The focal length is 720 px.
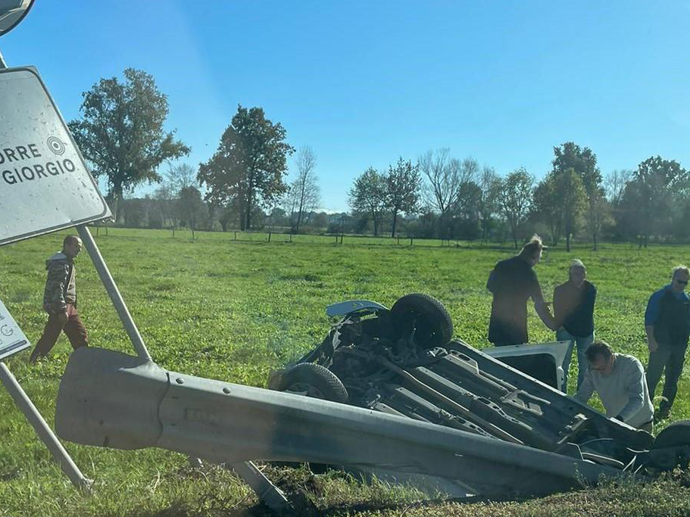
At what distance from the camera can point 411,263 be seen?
33.1 meters

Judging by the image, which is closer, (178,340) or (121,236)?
(178,340)

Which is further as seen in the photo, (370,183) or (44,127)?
(370,183)

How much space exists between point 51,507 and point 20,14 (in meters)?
2.83

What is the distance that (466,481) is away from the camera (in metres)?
4.44

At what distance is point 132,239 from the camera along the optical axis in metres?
38.1

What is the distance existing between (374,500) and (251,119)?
71.6ft

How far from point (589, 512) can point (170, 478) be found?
2689 mm

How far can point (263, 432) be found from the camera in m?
3.95

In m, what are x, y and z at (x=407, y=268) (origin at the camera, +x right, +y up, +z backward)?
(2.61, -0.41, -30.34)

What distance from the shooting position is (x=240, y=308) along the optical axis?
52.7ft

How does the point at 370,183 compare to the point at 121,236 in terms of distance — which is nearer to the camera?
the point at 121,236

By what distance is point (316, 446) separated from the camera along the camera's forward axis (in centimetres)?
409

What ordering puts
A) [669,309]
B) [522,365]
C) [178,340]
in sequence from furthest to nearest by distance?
[178,340]
[669,309]
[522,365]

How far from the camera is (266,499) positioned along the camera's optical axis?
4158mm

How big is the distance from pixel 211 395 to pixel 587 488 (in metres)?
2.42

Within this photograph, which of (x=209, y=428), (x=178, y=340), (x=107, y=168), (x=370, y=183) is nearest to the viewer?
(x=209, y=428)

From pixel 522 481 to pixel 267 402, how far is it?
179 cm

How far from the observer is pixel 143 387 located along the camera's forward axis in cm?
374

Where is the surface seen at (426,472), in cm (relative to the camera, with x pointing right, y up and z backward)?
(49, -128, -433)

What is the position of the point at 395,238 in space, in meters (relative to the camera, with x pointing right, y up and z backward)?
(3.94, 1.53, -56.16)

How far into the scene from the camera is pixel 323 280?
23.2 m

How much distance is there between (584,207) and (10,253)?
141 feet
